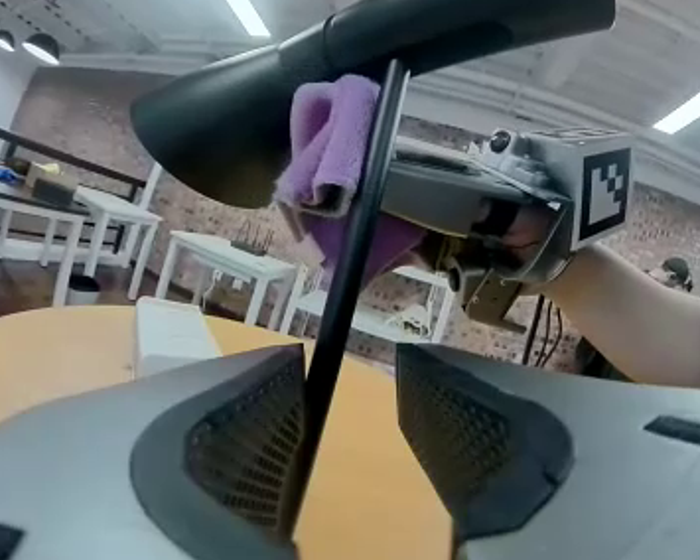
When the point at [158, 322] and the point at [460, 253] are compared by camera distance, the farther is the point at [158, 322].
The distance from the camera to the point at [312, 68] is 12.1 cm.
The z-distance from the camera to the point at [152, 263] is 286.6 cm.
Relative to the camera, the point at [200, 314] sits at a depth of 65.5 cm.
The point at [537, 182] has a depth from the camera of 15.8 cm.
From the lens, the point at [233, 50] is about 226.9 cm away.
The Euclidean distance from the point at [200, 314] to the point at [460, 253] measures 62.3 cm.
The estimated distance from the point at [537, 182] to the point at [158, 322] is 62.7 cm.
